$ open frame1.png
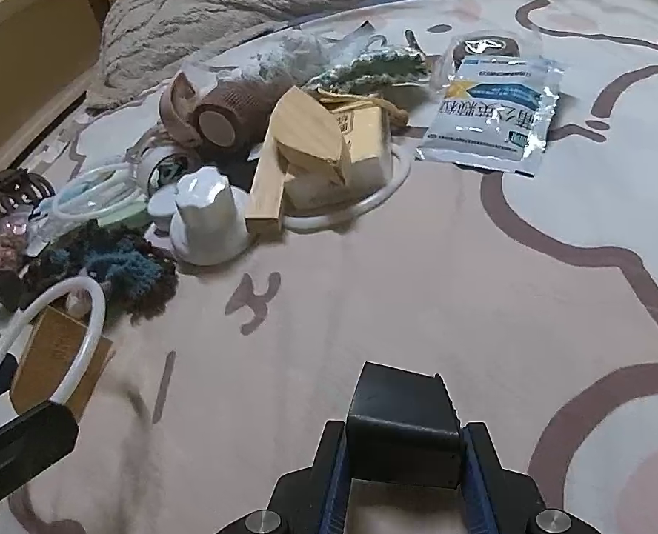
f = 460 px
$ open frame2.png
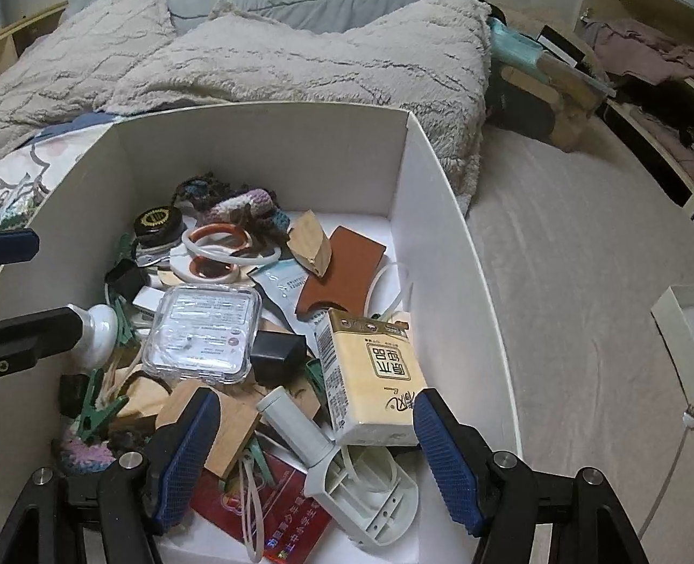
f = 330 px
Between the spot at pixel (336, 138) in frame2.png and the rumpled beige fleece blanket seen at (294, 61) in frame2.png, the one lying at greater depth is the rumpled beige fleece blanket seen at (294, 61) in frame2.png.
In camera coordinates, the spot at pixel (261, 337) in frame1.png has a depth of 186 mm.
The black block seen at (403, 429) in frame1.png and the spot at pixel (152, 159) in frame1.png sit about 257 mm from each other.
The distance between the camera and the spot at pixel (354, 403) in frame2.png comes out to 140 mm.
